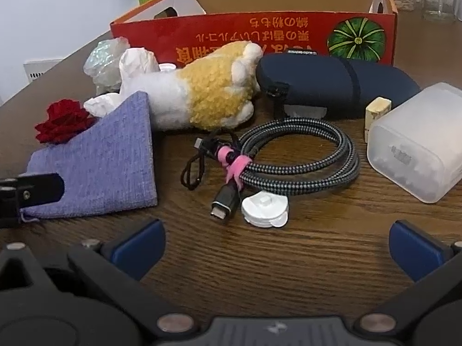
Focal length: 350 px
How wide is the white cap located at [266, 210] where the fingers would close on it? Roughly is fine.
About 3 cm.
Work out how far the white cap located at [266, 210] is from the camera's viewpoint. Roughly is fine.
About 20 cm.
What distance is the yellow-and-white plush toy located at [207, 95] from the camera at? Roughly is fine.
About 26 cm.
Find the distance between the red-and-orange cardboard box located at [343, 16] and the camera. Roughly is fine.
About 32 cm.
